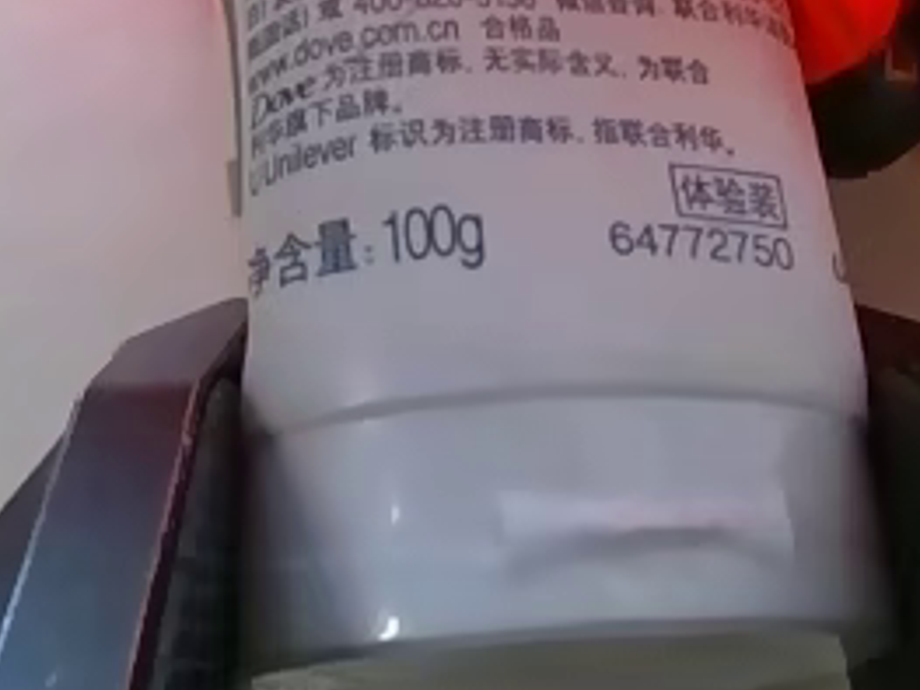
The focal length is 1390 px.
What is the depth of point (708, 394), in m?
0.07
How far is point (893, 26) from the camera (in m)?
0.10
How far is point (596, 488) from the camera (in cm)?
6.9
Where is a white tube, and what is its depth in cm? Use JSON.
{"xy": [554, 362], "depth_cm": 7.2}
